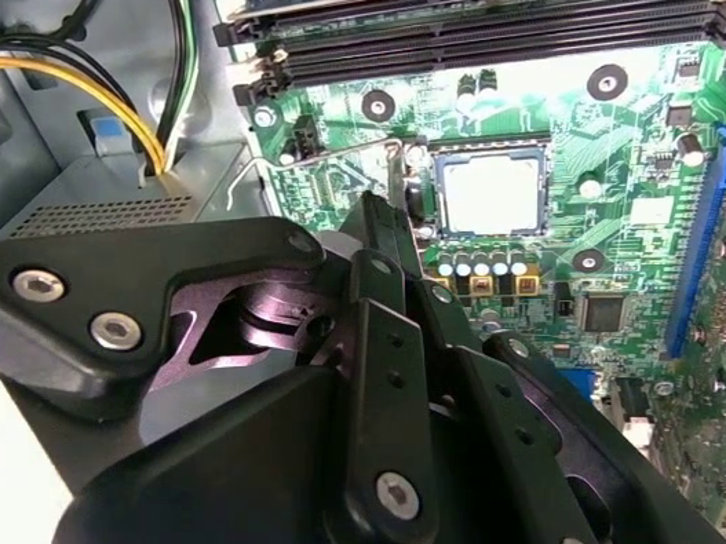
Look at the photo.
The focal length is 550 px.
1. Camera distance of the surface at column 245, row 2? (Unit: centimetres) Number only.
15.8
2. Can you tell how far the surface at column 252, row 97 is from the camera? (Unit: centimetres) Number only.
17.9
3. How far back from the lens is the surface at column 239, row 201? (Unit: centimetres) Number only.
21.5
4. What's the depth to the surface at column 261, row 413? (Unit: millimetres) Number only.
74
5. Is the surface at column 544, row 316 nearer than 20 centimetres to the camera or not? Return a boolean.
false
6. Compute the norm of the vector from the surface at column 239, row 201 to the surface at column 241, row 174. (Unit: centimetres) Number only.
1.2
